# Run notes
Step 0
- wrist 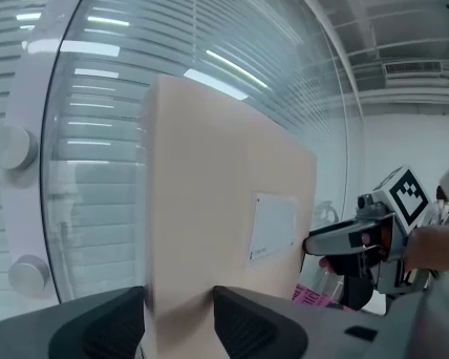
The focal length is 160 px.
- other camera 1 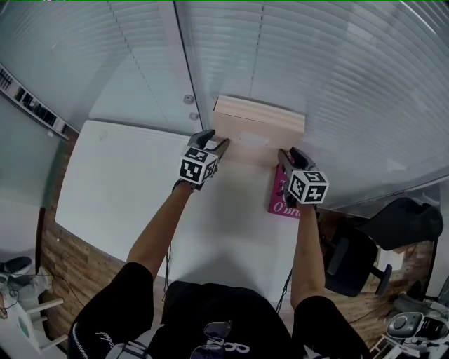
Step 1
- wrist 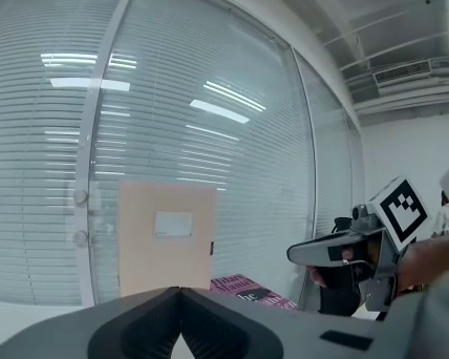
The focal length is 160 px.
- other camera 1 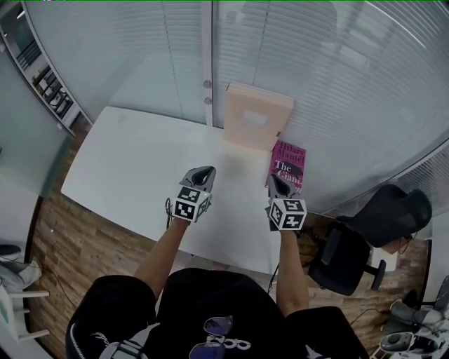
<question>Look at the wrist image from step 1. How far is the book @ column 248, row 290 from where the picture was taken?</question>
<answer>The book @ column 248, row 290 sits about 41.1 cm away.</answer>
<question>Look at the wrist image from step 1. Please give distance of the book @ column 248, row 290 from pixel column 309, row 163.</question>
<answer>Approximately 80.8 cm.</answer>
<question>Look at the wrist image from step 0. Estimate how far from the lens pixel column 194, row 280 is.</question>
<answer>8.5 cm from the camera.</answer>
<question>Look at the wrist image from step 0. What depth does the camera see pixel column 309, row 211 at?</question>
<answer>18.3 cm or so.</answer>
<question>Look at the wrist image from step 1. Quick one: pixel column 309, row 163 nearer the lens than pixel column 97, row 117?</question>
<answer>nope</answer>
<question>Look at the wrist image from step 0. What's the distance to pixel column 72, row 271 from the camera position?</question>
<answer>It's roughly 8.9 cm from the lens.</answer>
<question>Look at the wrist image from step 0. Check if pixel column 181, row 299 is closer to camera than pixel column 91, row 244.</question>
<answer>yep</answer>
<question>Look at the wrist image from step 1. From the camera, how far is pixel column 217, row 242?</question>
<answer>Looks like 50.9 cm.</answer>
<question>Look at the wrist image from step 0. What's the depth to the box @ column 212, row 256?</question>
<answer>The camera is 9.3 cm from the box @ column 212, row 256.</answer>
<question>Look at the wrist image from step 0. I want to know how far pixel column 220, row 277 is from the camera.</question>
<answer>Roughly 9.7 cm.</answer>
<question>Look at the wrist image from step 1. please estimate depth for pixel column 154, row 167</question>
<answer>The camera is 41.2 cm from pixel column 154, row 167.</answer>
